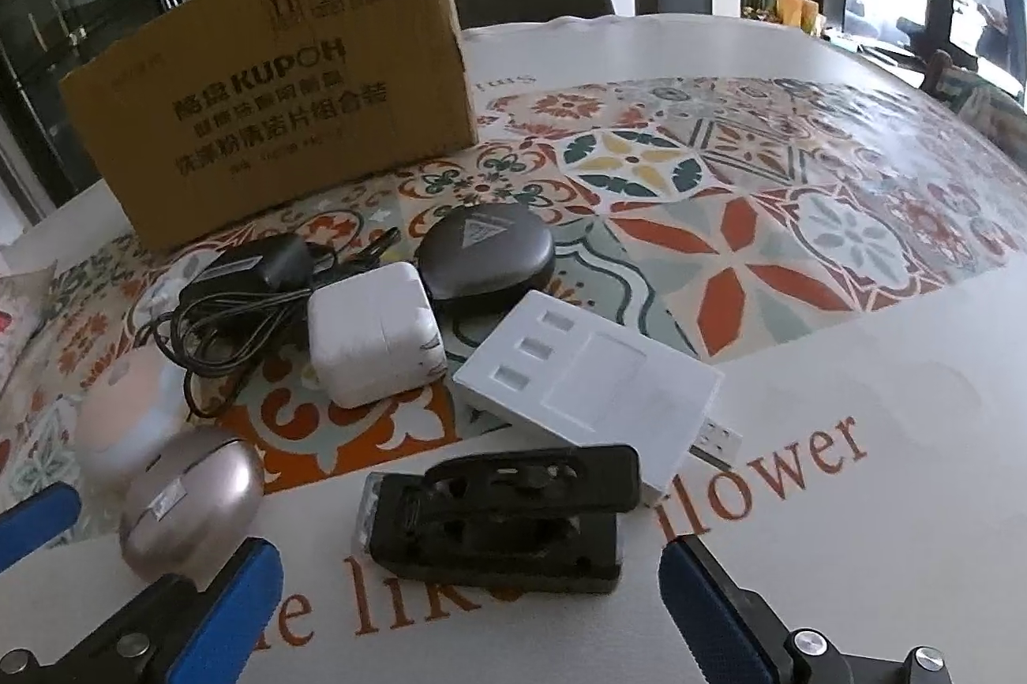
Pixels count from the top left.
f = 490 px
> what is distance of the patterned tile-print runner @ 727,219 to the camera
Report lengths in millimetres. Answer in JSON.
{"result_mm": 206}
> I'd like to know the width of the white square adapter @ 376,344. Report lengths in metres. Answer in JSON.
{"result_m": 0.043}
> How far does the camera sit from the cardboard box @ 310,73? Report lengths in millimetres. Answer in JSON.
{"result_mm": 208}
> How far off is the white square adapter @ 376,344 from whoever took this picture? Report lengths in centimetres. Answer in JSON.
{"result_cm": 15.4}
